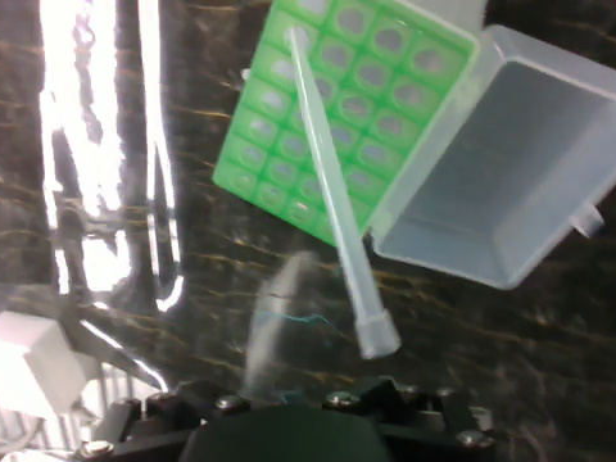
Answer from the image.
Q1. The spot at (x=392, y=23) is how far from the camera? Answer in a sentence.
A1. Looking through the camera, the spot at (x=392, y=23) is about 22.8cm away.

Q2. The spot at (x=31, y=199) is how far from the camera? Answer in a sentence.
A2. The estimated depth of the spot at (x=31, y=199) from the camera is 57.9cm.

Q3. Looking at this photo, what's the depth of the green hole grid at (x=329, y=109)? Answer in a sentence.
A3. Measured from the camera, the green hole grid at (x=329, y=109) is 25.6cm away.

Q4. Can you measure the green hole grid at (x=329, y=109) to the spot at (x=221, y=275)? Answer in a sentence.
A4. Between the green hole grid at (x=329, y=109) and the spot at (x=221, y=275), the distance is 31.8cm.

